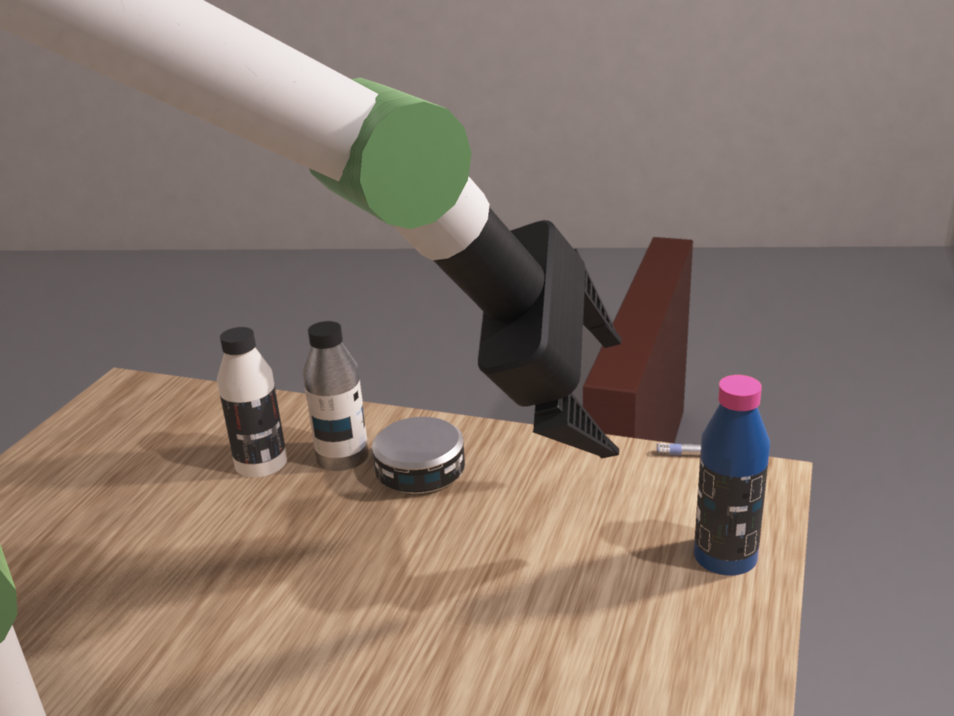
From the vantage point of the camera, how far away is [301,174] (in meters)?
3.767

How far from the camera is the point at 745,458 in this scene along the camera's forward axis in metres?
0.732

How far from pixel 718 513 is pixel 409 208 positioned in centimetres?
37.1

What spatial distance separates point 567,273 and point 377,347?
2509 millimetres

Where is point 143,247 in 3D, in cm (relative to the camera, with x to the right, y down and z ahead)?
(-134.3, -44.7, 399.5)

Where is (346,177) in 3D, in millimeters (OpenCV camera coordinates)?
(-71, -97, 536)

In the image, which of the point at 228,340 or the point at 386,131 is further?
the point at 228,340

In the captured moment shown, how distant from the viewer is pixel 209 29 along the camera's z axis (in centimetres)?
46.9

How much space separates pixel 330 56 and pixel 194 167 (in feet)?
2.325

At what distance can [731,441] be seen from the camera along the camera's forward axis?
73.2 centimetres

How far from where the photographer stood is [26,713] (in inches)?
22.27

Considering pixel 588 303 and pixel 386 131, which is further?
pixel 588 303

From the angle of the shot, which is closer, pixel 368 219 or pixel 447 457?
pixel 447 457

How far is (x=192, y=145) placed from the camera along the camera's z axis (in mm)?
3760

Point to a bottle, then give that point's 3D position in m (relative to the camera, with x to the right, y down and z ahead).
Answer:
(732, 480), at (0.191, 0.092, 0.742)

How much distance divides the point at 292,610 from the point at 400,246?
3.155m

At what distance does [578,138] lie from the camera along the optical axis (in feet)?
11.737

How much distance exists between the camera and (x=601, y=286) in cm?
346.7
